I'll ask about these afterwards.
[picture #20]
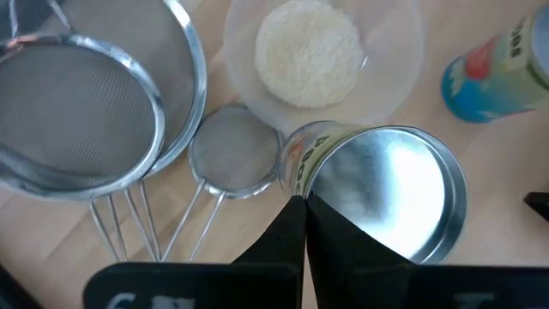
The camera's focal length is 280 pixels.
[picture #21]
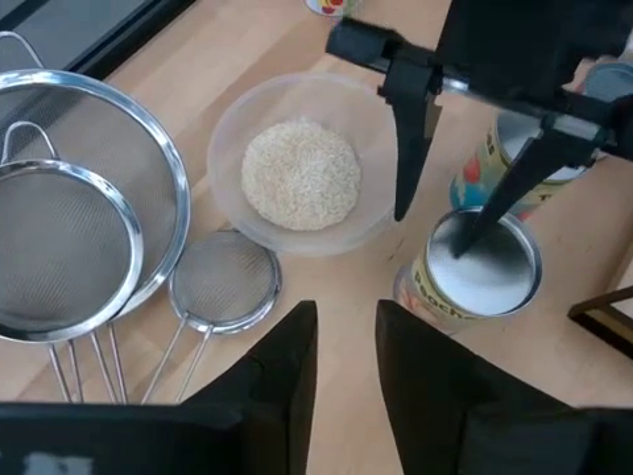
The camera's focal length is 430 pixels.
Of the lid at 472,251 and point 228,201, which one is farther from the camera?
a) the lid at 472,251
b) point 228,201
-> b)
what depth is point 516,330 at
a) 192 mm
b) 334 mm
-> b)
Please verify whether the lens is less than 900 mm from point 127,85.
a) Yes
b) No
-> a)
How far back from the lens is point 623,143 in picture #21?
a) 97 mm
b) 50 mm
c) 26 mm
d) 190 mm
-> d)
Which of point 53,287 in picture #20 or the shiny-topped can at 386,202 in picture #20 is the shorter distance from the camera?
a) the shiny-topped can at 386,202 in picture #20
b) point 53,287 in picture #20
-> a)
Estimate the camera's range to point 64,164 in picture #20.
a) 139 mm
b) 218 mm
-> b)
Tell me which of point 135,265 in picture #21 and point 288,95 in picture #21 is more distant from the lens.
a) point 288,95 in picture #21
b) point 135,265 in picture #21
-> a)
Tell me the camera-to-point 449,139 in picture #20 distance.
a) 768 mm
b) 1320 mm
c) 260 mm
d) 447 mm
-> c)
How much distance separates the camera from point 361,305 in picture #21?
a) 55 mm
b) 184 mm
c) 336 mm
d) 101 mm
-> c)
